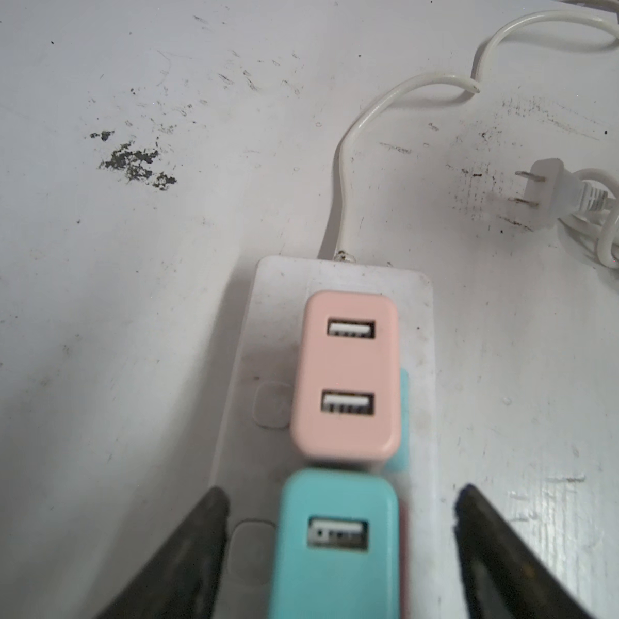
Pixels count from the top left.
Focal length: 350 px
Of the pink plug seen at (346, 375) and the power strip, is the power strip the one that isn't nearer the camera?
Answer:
yes
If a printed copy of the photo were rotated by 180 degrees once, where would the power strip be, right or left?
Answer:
left
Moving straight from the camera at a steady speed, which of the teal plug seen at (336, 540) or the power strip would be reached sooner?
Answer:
the teal plug
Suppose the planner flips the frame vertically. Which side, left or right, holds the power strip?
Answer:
right
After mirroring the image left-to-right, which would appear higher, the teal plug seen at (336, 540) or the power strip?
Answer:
the power strip
